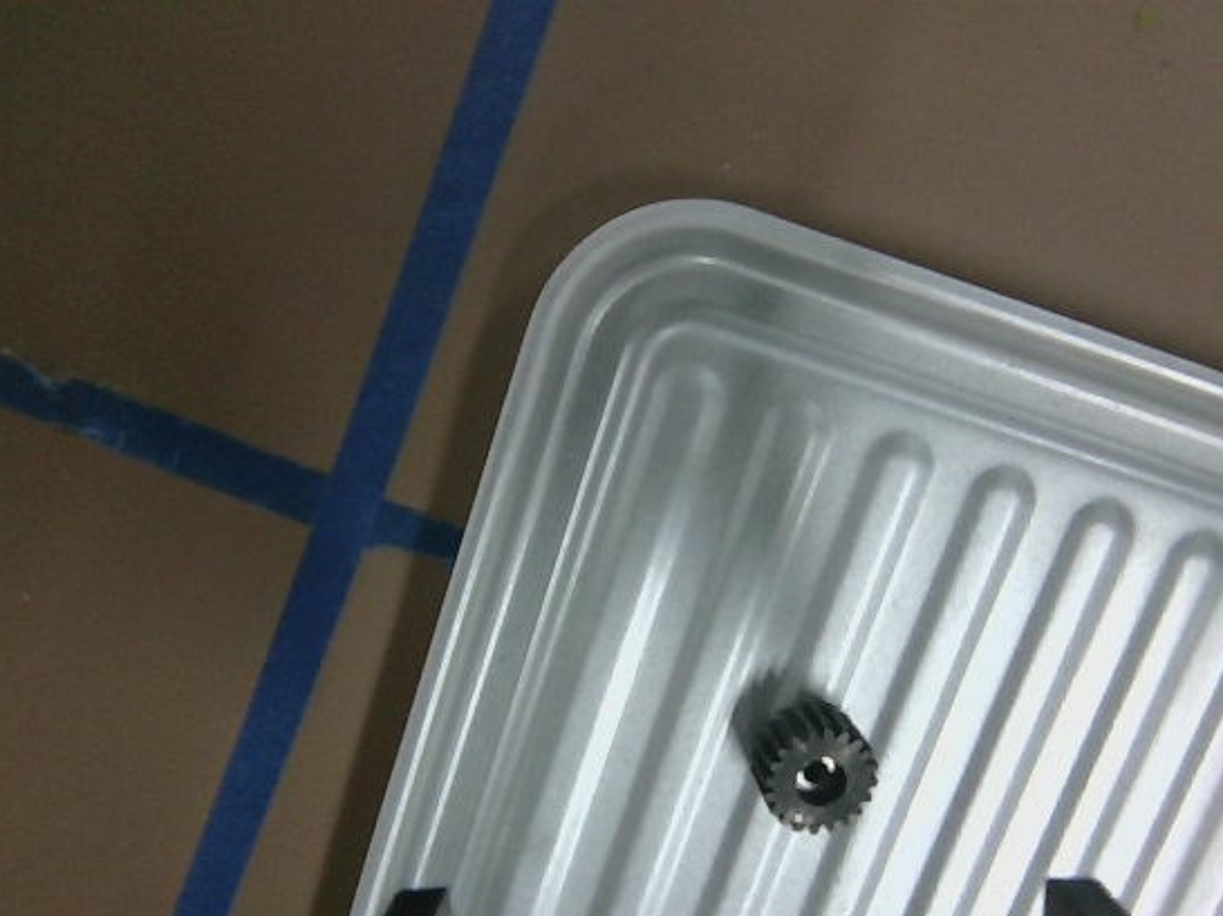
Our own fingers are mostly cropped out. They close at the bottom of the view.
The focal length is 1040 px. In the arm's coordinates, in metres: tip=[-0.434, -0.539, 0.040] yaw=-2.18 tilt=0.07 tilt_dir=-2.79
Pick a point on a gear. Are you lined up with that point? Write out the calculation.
Gear: pixel (811, 762)
Spot straight below the gripper: (714, 803)
Offset right in the image: about 0.018 m
Offset up in the image: about 0.011 m
Image right, in the arm's axes = (cos(yaw), sin(yaw)) = (cos(-2.18), sin(-2.18)) = (-0.572, -0.820)
Image up, in the arm's axes = (-sin(yaw), cos(yaw)) = (0.820, -0.572)
Move = offset right * image right + offset up * image up = 0.018 * (-0.572, -0.820) + 0.011 * (0.820, -0.572) = (-0.001, -0.021) m
Target = tip + move = (-0.434, -0.539) + (-0.001, -0.021) = (-0.435, -0.560) m
Distance to move = sqrt((-0.001)^2 + (-0.021)^2) = 0.021 m
Lined up (within 0.02 m)? 0.021 >= 0.02, so no
